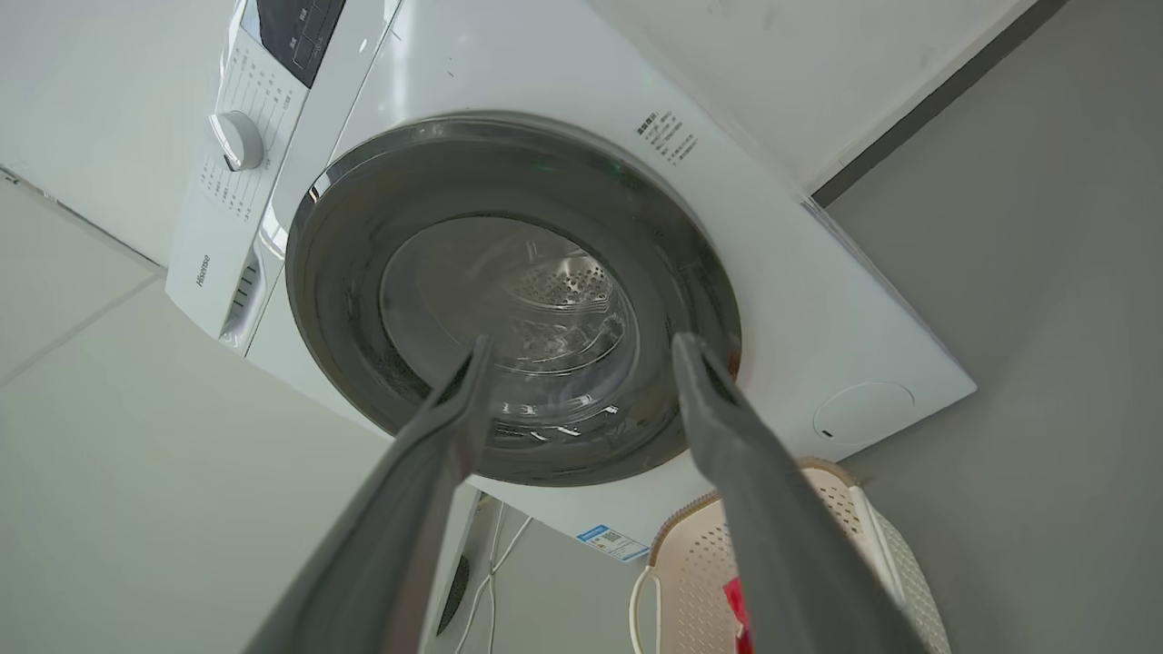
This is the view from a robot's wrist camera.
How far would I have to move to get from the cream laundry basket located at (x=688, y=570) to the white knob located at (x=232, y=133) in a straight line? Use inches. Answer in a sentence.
The segment joining the cream laundry basket located at (x=688, y=570) and the white knob located at (x=232, y=133) has a length of 28.9 inches.

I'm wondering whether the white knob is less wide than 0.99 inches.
no

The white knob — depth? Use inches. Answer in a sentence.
Judging by eye, the white knob is 16.3 inches from the camera.

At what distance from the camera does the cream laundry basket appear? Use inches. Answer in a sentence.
The scene depth at the cream laundry basket is 24.0 inches.

